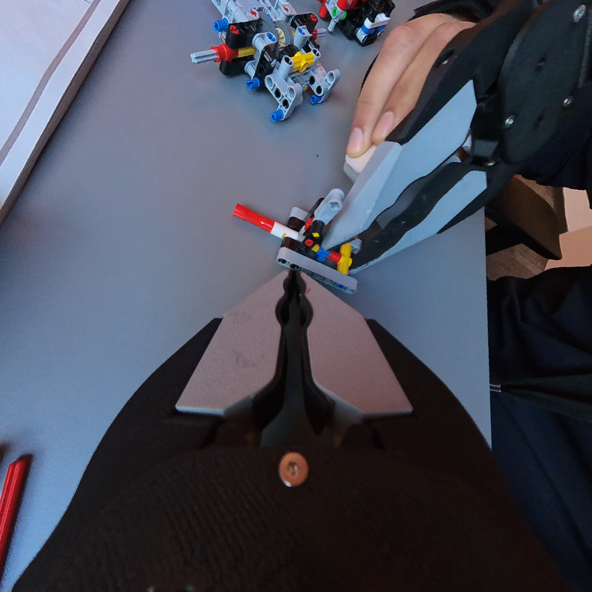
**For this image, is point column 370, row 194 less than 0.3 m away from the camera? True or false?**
True

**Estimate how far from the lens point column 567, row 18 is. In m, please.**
0.111 m

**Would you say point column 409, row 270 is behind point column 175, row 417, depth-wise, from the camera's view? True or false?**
True

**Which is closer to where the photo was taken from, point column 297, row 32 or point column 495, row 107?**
Point column 495, row 107

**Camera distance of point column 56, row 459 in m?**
0.094 m

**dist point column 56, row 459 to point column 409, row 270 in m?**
0.231 m

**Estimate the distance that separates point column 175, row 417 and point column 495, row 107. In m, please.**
0.196 m

